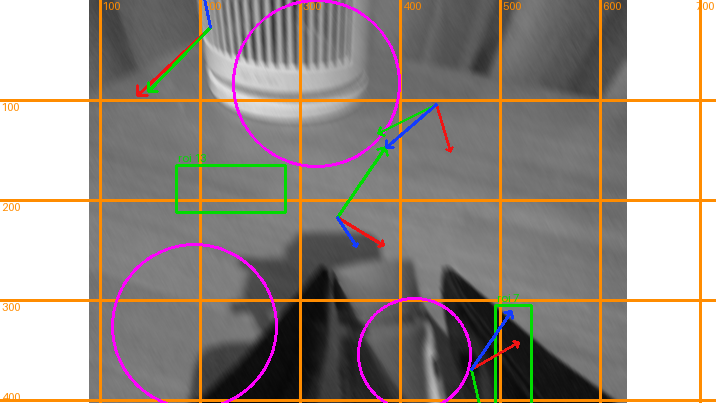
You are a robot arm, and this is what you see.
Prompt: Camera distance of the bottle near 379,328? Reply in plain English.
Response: The bottle near 379,328 sits 8.5 cm from the camera.

